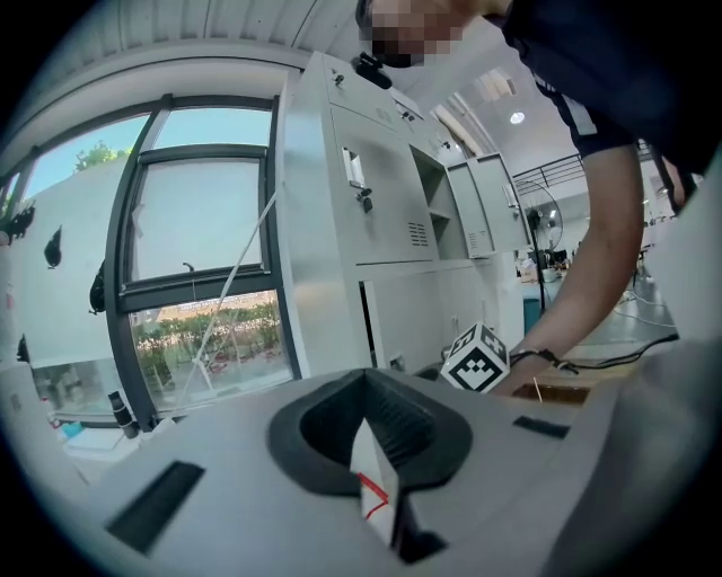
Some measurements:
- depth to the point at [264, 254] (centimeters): 71
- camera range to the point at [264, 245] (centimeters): 70
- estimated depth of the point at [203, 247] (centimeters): 66
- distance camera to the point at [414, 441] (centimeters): 6
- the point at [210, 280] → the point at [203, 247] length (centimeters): 17
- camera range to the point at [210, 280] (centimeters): 66
